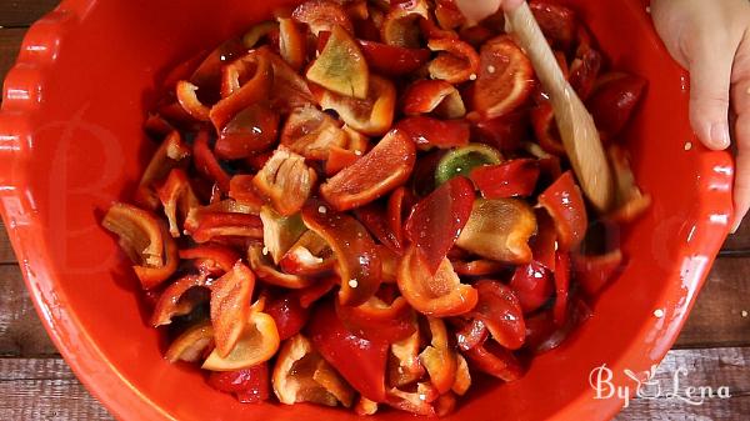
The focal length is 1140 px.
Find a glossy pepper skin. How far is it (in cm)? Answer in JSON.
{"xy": [349, 352], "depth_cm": 76.7}
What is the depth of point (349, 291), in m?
0.762
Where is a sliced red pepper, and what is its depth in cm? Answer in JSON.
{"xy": [348, 252], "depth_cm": 76.6}
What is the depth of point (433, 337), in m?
0.773
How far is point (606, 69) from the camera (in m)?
0.858
